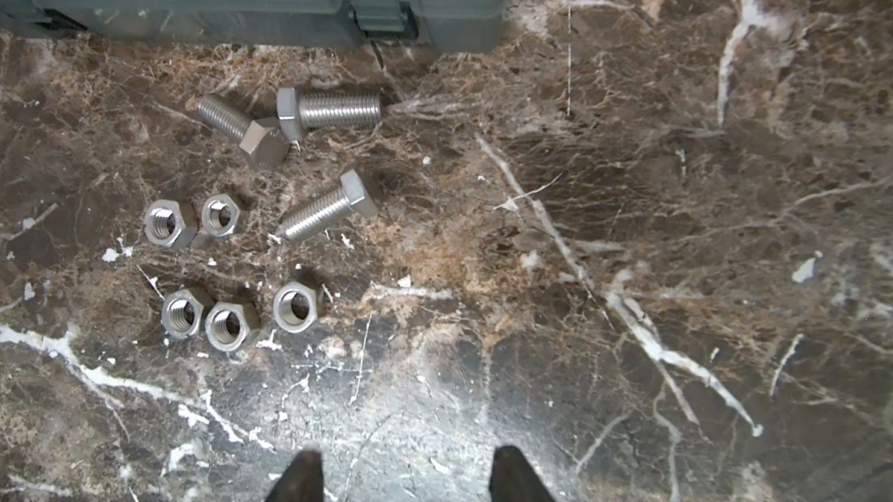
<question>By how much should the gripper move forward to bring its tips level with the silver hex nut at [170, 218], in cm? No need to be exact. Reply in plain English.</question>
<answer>Along the tool axis, the silver hex nut at [170, 218] sits beyond the tool tip by 15 cm.</answer>
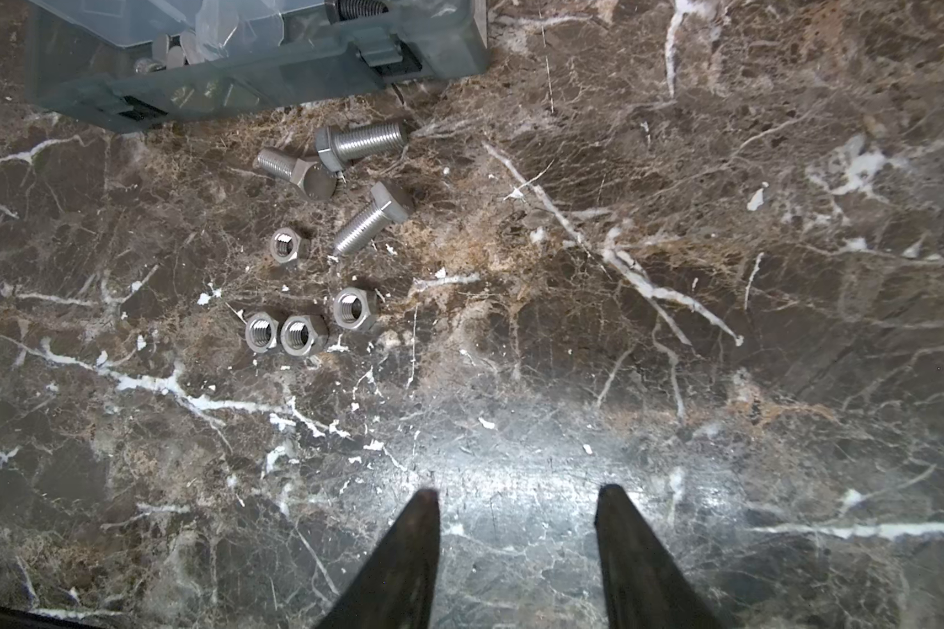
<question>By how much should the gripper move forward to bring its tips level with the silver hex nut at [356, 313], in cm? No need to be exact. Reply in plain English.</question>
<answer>Along the tool axis, the silver hex nut at [356, 313] sits beyond the tool tip by 14 cm.</answer>
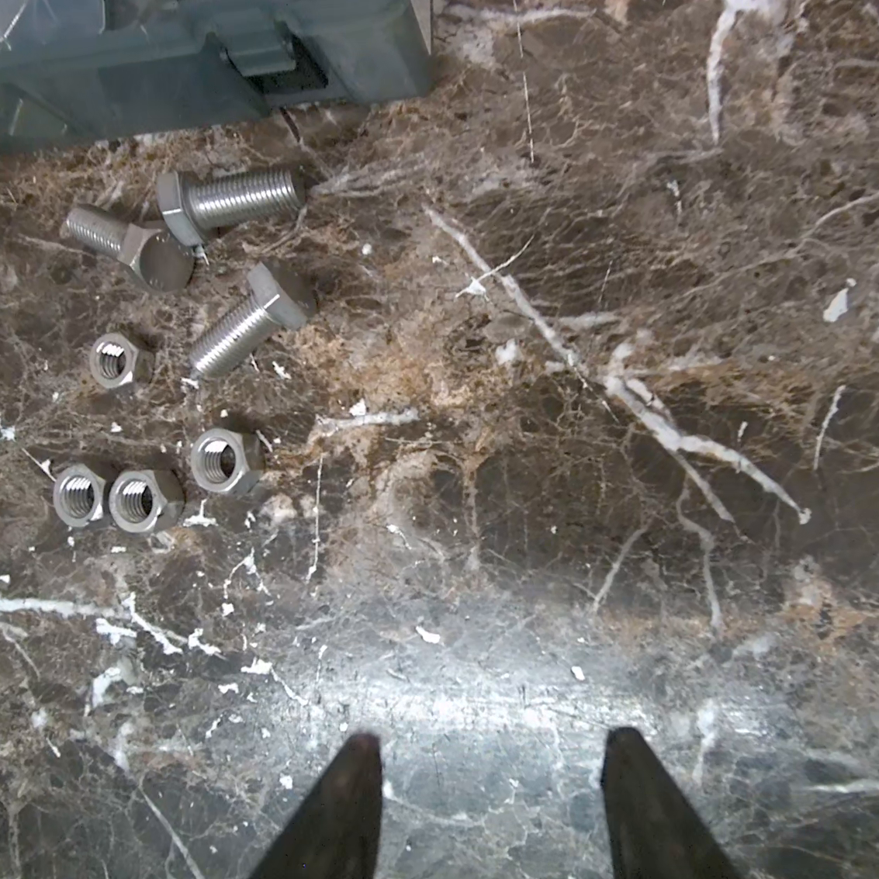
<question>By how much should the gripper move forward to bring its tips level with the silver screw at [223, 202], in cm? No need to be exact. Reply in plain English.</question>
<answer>Along the tool axis, the silver screw at [223, 202] sits beyond the tool tip by 15 cm.</answer>
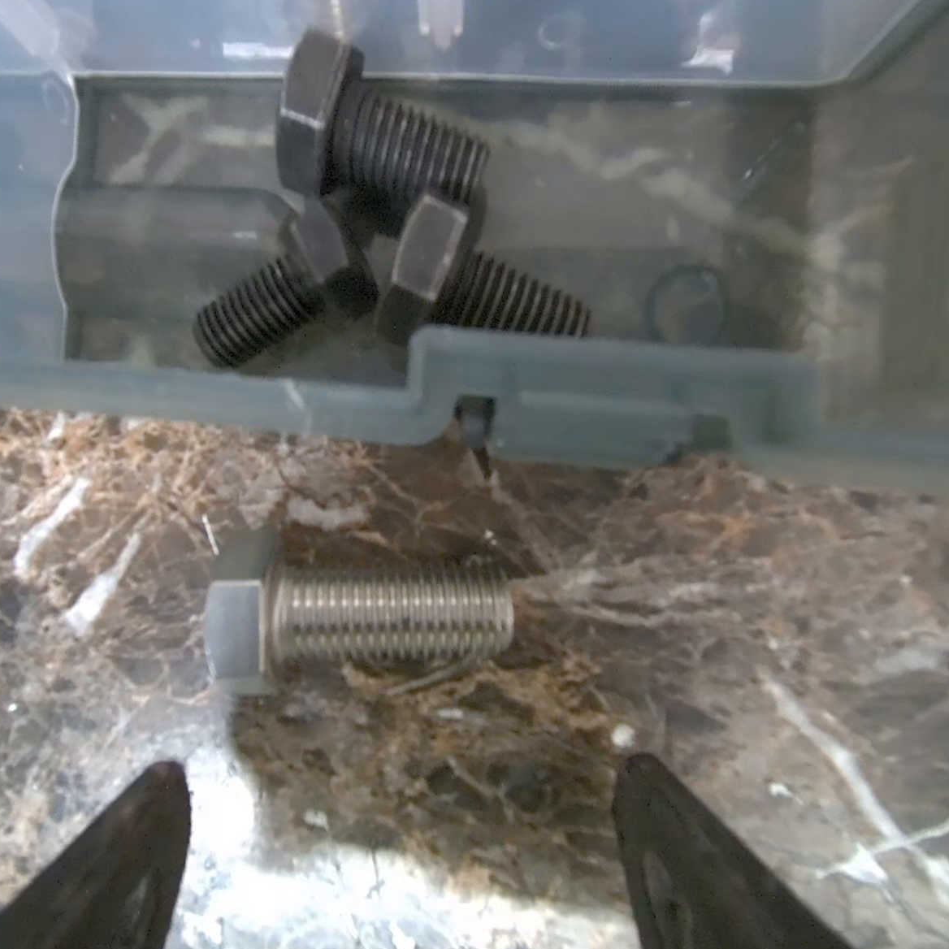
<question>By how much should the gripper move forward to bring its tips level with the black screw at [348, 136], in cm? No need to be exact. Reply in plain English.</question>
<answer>Along the tool axis, the black screw at [348, 136] sits beyond the tool tip by 4 cm.</answer>
